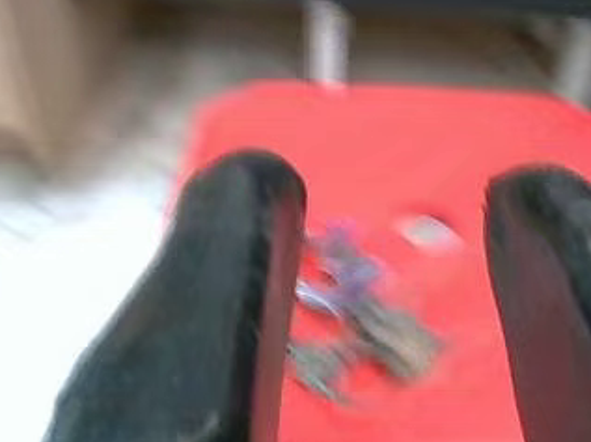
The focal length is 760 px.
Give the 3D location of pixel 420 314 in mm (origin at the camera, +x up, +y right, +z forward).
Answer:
(-43, 57, 348)

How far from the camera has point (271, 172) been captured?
3.39 inches

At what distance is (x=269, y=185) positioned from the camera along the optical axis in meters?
0.083

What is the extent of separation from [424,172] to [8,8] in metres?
0.673

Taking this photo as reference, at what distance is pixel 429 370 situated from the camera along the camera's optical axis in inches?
12.77

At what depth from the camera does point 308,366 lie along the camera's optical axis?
32.6cm

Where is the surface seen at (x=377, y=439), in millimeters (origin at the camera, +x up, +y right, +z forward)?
(-87, 32, 301)

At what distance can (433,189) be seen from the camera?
0.423m

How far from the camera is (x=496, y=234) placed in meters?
0.095

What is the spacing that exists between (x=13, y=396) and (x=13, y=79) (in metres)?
0.398

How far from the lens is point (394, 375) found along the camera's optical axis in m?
0.323

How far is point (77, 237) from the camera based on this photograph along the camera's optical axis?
1012mm

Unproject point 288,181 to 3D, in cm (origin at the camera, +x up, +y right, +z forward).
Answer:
(0.5, -0.1, 8.7)

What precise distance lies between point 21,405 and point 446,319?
0.628 meters

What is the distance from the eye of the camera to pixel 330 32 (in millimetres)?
1174
